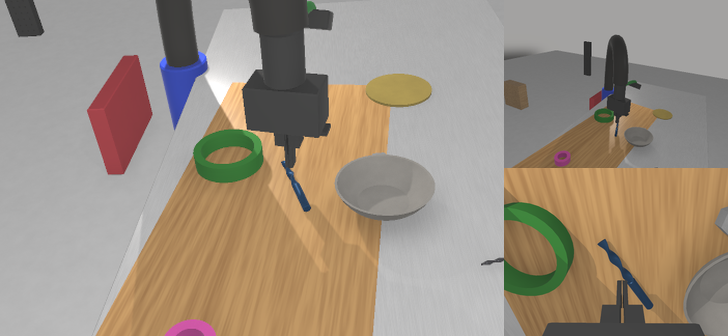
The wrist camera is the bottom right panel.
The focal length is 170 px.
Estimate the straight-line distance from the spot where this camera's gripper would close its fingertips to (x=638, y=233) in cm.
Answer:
5.7

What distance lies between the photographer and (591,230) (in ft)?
0.590

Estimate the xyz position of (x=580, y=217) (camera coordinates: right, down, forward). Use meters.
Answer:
(-0.036, -0.035, 0.174)

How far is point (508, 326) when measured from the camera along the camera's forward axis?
0.826ft

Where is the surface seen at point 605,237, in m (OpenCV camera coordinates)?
(-0.011, -0.016, 0.182)

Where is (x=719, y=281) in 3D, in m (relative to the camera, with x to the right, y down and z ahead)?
(0.118, 0.034, 0.197)

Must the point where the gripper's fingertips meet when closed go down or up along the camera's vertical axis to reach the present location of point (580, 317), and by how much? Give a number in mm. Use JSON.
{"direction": "down", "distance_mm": 57}

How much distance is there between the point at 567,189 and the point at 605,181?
0.036m

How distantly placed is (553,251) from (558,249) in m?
0.032

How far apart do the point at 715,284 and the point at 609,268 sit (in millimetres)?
124

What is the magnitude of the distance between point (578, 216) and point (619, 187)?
0.049 m

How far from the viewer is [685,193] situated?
0.524 ft

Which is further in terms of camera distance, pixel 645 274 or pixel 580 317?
pixel 580 317

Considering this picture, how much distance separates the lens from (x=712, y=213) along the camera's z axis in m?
0.167

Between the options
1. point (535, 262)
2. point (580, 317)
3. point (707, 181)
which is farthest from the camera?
point (580, 317)

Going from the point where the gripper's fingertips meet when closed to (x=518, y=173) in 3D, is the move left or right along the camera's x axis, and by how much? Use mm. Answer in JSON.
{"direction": "left", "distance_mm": 96}

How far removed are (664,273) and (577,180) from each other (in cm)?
13.6

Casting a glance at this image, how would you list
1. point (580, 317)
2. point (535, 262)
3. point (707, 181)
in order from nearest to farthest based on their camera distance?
1. point (707, 181)
2. point (535, 262)
3. point (580, 317)

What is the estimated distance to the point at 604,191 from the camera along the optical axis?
0.530 ft

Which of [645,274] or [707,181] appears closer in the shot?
[707,181]

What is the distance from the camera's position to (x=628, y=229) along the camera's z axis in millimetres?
178

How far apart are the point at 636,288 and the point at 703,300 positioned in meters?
0.084

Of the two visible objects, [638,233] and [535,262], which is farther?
[535,262]

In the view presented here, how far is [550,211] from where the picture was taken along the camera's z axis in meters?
0.172

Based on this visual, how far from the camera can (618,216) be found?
172 mm

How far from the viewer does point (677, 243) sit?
0.182 meters

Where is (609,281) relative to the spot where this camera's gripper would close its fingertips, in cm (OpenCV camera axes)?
(-1.4, 0.1, 3.6)
